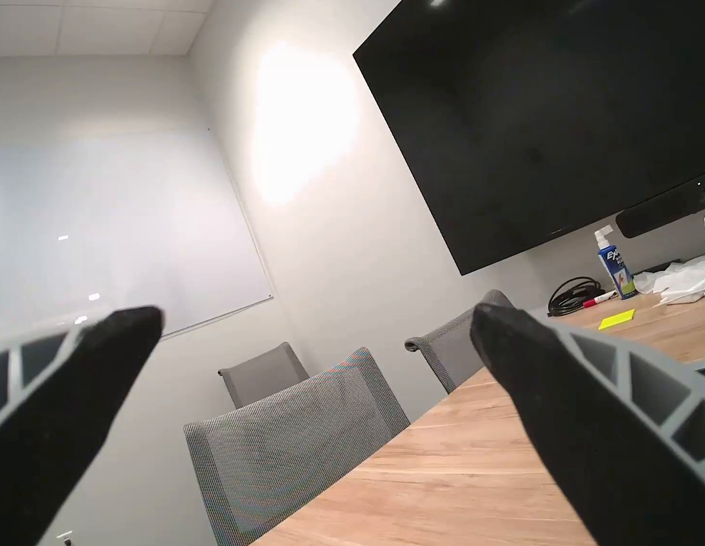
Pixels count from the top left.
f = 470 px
Camera distance of the spot at (314, 364)? Reply in plain English. The estimated depth of the spot at (314, 364) from the camera is 2.78 m.
How far does the camera sit from the spot at (391, 480)? Reply in plain English. From where the picture was taken, the spot at (391, 480) is about 0.76 m away.
What's the depth to the spot at (38, 140)? Reply in plain English. Measured from the camera, the spot at (38, 140) is 2.29 m away.
Is the spot at (300, 212) in excess of 5 m from the lens? no
